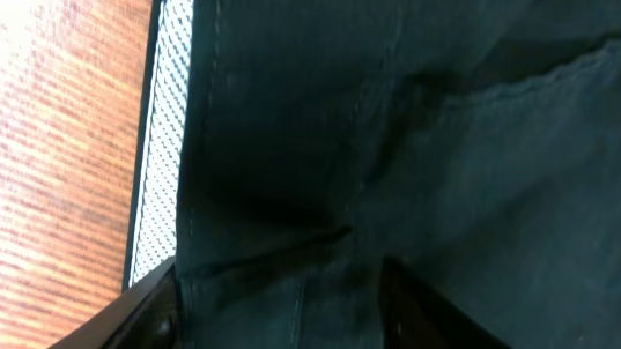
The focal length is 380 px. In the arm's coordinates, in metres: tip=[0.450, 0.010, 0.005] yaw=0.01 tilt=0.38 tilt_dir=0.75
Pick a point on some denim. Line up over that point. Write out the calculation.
Denim: at (420, 118)
Where the gripper would land: (270, 249)
Gap right in the picture ≈ 0.049 m
Gap up in the picture ≈ 0.037 m
Picture right, in the arm's axes = (cos(yaw), sin(yaw)) = (cos(0.01), sin(0.01)) = (1.000, 0.010)
Picture up, in the arm's axes = (-sin(yaw), cos(yaw)) = (-0.010, 1.000)
Move = gap right · picture right + gap up · picture up = 0.049 · (1.000, 0.010) + 0.037 · (-0.010, 1.000) = (0.049, 0.037) m
New position = tip + move = (0.450, 0.010) + (0.049, 0.037) = (0.499, 0.047) m
Distance to move = √(0.049² + 0.037²) = 0.061 m
Already lined up (within 0.02 m)? 0.061 ≥ 0.02, so no
